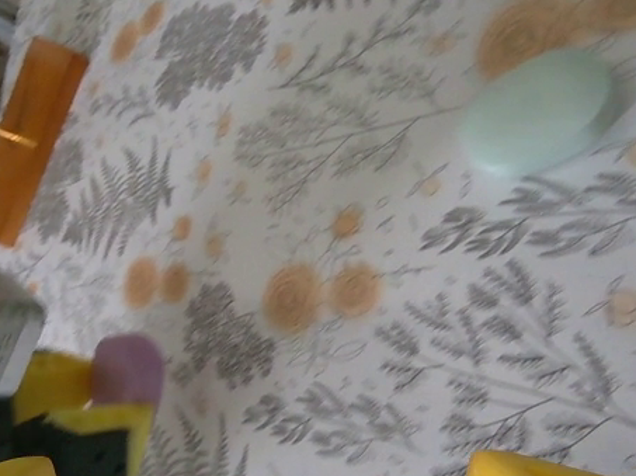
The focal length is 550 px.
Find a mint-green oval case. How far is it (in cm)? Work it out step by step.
Pixel: (539, 111)
Endpoints: (517, 67), (563, 160)
Size in pixels = sqrt((563 - 517)^2 + (160 - 67)^2) = 104 px
Physical size ≈ 4.3 cm
Distance = focal length * physical size / size in pixels = 550 * 4.3 / 104 = 22.7 cm
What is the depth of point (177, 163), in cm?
41.3
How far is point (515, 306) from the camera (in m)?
0.233
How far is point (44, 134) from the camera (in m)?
0.553
